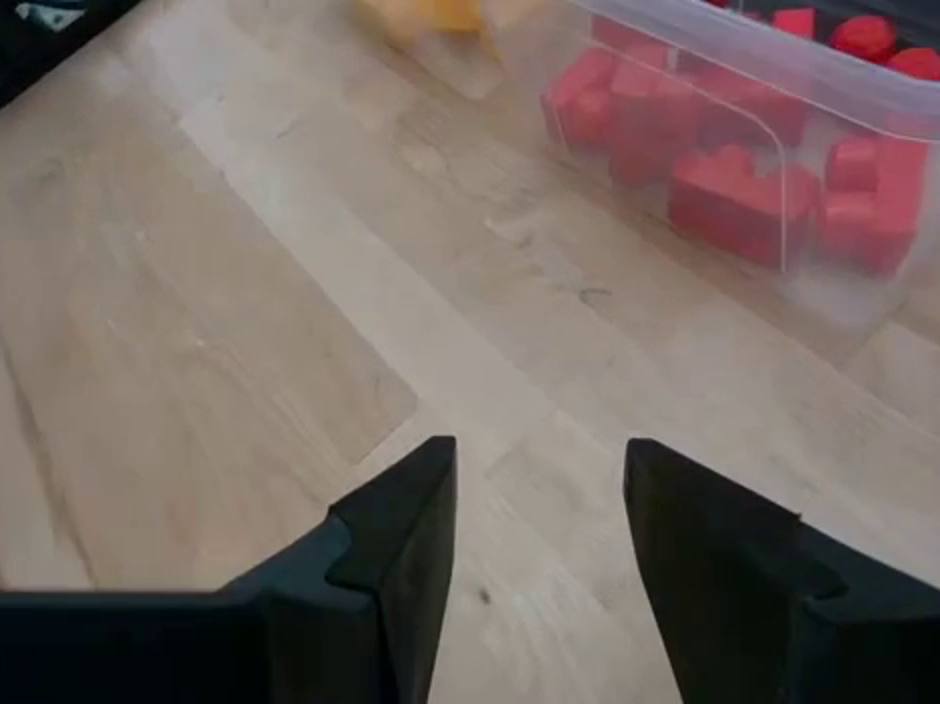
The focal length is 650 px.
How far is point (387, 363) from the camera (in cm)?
34.9
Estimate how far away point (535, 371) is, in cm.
32.0
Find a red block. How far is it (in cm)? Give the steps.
Pixel: (865, 37)
Edge pixels: (831, 39), (895, 39)
Apparent span = 895 - 831 = 64 px
Physical span ≈ 2.9 cm
Distance from the camera = focal length × physical span / apparent span = 650 × 2.9 / 64 = 29.5 cm
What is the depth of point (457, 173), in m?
0.400
